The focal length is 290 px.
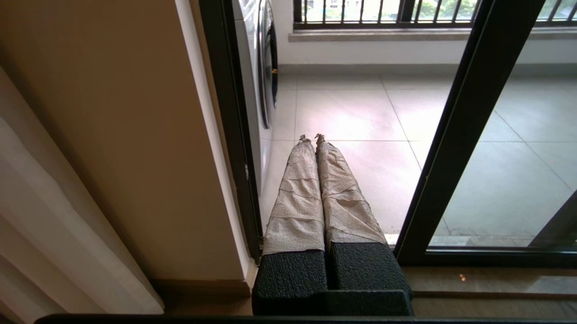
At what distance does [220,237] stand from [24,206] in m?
0.355

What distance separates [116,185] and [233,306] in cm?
51.0

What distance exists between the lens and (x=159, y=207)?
59.1 centimetres

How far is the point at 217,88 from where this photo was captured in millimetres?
515

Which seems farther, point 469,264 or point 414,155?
point 414,155

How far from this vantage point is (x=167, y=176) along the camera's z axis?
1.766ft

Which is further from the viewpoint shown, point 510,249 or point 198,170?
point 510,249

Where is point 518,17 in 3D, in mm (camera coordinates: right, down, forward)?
(368, -241, 466)

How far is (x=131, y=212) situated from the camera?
59.6cm

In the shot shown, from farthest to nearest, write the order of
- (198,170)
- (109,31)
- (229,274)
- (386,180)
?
(386,180) → (229,274) → (198,170) → (109,31)

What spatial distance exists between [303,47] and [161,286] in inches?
62.33

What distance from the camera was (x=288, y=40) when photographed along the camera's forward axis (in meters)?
1.818

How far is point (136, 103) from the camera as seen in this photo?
1.443 feet

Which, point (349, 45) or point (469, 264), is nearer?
point (469, 264)

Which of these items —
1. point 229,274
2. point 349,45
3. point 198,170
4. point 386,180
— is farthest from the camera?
point 349,45

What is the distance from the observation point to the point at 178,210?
0.598 metres

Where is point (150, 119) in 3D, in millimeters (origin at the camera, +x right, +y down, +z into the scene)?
(-218, -76, 458)

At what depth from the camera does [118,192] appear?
55.7 centimetres

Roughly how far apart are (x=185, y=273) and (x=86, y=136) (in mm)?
448

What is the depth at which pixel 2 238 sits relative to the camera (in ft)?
1.352

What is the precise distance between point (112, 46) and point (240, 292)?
708 mm

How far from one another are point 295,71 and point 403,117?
30.12 inches

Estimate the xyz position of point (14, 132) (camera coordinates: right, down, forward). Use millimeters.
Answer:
(-355, -44, 374)
